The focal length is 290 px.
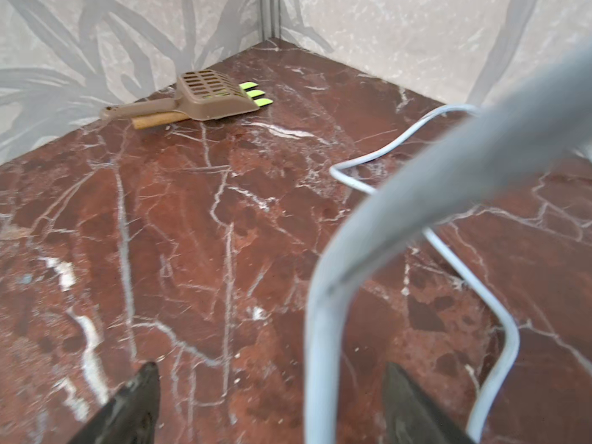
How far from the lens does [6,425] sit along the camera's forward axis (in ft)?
0.593

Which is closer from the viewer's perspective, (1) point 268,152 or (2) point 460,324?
(2) point 460,324

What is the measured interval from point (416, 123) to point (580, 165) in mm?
167

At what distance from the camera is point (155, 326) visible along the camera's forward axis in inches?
8.75

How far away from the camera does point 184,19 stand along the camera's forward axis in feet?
1.471

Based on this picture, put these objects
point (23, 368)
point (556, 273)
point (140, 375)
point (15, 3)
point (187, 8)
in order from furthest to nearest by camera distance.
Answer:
point (187, 8)
point (15, 3)
point (556, 273)
point (23, 368)
point (140, 375)

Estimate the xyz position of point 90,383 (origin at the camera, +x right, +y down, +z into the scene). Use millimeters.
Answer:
(-150, 110, 197)

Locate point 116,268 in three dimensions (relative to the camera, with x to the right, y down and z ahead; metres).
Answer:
(-0.167, 0.040, 0.250)

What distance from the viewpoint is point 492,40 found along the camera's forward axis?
364 mm

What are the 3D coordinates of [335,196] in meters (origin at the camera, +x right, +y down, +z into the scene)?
(0.040, -0.026, 0.305)

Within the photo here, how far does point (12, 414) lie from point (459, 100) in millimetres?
568

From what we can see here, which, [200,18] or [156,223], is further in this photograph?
[200,18]

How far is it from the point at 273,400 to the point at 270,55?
0.492m

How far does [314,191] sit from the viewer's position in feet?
1.010

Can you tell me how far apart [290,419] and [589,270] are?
0.873 ft

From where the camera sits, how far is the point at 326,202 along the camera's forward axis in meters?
0.300

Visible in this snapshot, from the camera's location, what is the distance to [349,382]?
0.676ft

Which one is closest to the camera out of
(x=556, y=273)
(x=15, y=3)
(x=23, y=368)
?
(x=23, y=368)

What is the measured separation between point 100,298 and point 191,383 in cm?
11.0

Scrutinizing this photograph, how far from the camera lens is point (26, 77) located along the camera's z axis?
340mm

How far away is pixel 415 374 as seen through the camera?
8.29 inches

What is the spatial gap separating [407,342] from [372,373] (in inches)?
1.39

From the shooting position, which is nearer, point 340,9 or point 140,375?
point 140,375
